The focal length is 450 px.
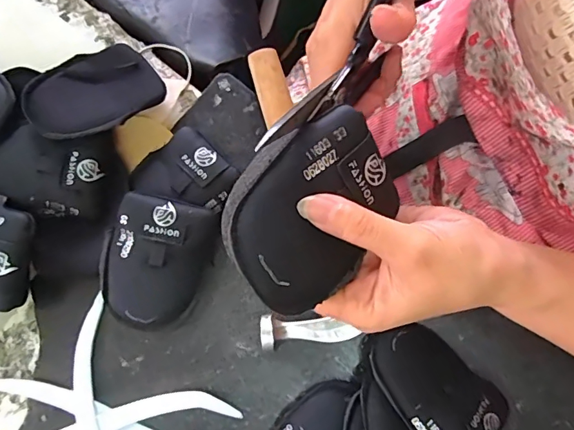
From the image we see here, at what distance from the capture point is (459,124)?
1.248 ft

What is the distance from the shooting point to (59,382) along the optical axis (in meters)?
0.336

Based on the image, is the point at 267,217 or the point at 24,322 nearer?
the point at 267,217

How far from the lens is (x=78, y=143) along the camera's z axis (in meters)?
0.335

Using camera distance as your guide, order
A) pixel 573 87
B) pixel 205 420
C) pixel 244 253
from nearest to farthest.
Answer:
pixel 244 253 < pixel 573 87 < pixel 205 420

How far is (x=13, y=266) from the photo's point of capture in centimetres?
31.0

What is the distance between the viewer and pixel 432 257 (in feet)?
0.690

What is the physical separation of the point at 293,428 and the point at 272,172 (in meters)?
0.199

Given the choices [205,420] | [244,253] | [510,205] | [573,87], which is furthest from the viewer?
[510,205]

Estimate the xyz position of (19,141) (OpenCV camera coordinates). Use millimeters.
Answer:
(-199, -54, 336)

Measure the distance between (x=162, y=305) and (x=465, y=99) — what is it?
0.878 feet

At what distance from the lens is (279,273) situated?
0.203 meters

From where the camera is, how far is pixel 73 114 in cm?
33.7

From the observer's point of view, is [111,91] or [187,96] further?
[187,96]

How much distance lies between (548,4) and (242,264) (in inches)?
8.82

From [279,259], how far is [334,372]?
6.84 inches

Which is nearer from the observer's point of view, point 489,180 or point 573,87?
point 573,87

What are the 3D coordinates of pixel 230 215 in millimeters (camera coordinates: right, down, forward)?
(-25, 0, 199)

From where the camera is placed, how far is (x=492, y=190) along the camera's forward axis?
1.221ft

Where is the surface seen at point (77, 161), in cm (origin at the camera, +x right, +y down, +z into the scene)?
(-15.4, -3.9, 33.3)

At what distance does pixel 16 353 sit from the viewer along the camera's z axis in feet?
1.163

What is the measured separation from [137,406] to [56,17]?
347mm

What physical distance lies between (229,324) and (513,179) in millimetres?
237
